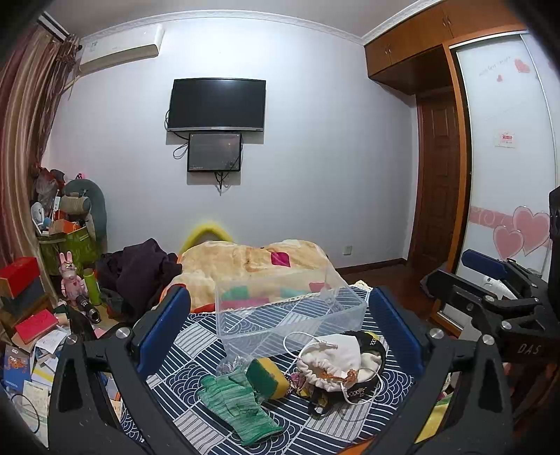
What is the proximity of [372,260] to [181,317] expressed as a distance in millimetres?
2320

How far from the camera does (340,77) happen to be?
5.268 ft

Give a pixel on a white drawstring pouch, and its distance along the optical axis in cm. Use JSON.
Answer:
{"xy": [333, 361], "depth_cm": 23.9}

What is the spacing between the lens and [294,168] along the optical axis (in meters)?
1.688

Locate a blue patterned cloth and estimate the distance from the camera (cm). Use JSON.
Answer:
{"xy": [196, 336], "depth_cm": 35.7}

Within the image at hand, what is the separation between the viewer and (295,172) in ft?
5.570

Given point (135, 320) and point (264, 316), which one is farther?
point (135, 320)

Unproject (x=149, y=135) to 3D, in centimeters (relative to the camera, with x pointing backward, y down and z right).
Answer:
(-130.9, -68.6, -99.2)

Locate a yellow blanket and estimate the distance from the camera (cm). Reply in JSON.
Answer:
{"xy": [259, 266], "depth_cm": 85.6}

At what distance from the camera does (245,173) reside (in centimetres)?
159.1

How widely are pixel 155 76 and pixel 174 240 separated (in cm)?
136.8

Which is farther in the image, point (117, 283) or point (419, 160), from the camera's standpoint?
point (419, 160)

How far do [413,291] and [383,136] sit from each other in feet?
5.042

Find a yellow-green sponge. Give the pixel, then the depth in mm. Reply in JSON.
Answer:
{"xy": [268, 376], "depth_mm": 231}

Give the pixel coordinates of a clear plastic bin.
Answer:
[280,317]

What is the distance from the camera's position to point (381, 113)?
1.802 meters

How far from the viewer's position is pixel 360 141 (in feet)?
5.899

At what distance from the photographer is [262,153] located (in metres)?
1.594

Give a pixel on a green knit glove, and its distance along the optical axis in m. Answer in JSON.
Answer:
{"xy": [242, 403], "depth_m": 0.206}

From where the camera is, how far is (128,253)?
0.739m

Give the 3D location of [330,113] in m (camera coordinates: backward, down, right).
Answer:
(-1.663, -0.986, 0.441)

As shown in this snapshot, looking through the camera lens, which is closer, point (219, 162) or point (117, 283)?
point (117, 283)

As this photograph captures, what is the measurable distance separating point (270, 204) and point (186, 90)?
1.128m
